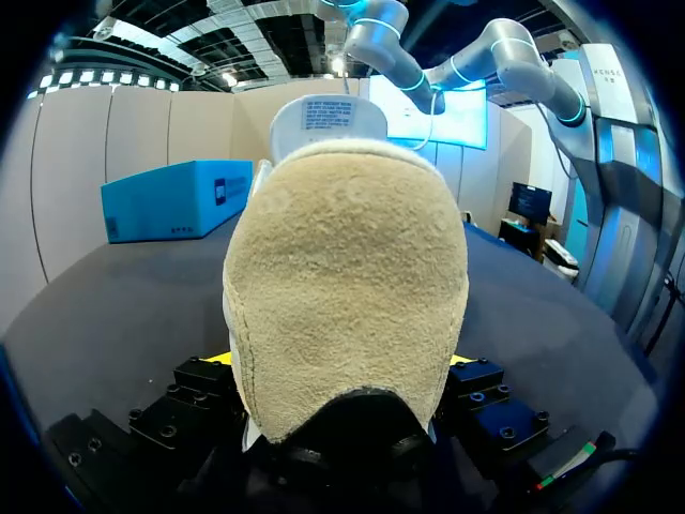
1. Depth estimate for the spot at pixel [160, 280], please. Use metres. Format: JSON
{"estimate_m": 0.21}
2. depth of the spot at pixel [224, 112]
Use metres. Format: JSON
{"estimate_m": 1.95}
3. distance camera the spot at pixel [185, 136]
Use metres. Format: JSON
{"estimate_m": 1.73}
